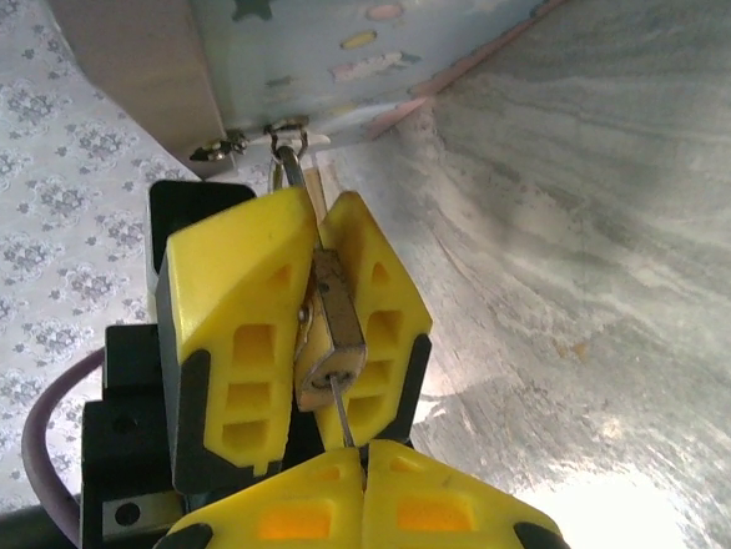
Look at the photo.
### Is it more than 2.2 inches from the camera to the tiny brass-gold padlock @ (333, 337)?
(a) Yes (b) No
a

### how much deeper in the frame is point (397, 58) than point (641, 144)
(a) 8 inches (b) 1 inch (c) 2 inches (d) 4 inches
b

### From where the camera stands, is the thin silvery key @ (347, 426) or point (574, 115) closer?
(a) point (574, 115) (b) the thin silvery key @ (347, 426)
a

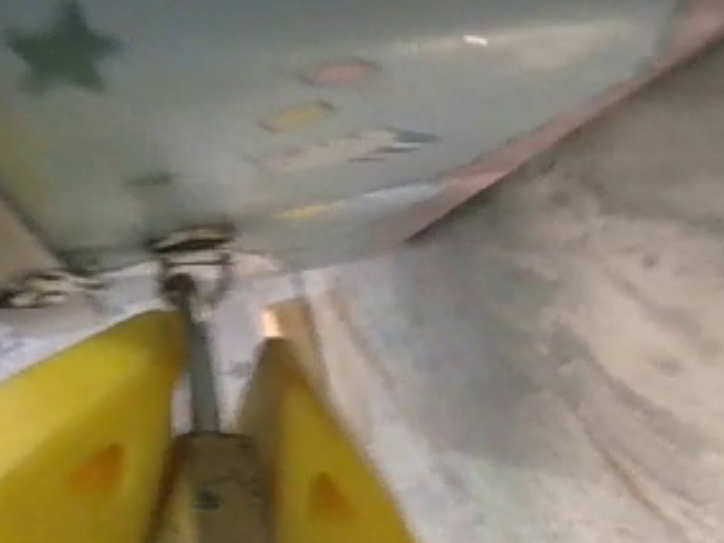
### Is it more than 9 inches from the camera to point (49, 477)?
(a) Yes (b) No
b

### From where the camera stands, is point (368, 490) or point (579, 378) closer?
(a) point (368, 490) (b) point (579, 378)
a

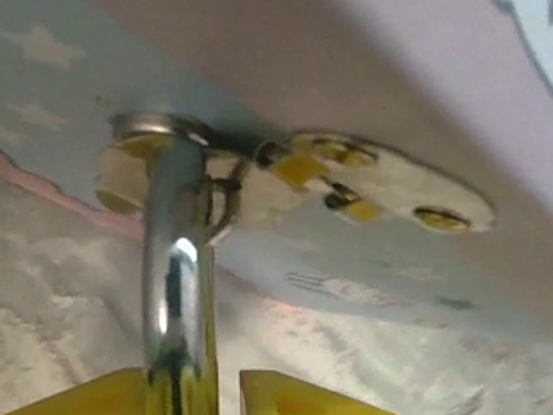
### Is it more than 4 inches from the camera to point (312, 174)?
(a) Yes (b) No
b

### From where the camera stands, is point (349, 342) or the padlock @ (176, 303) closer?
(a) the padlock @ (176, 303) (b) point (349, 342)
a

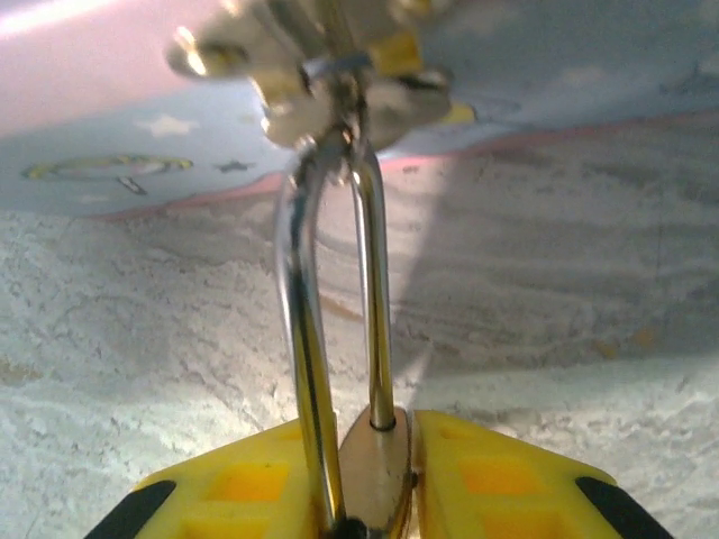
### Is it more than 2 inches from the camera to point (225, 419)?
(a) Yes (b) No
a

### From where the camera stands, is point (329, 339) or the padlock @ (379, 465) closer?
(a) point (329, 339) (b) the padlock @ (379, 465)
b

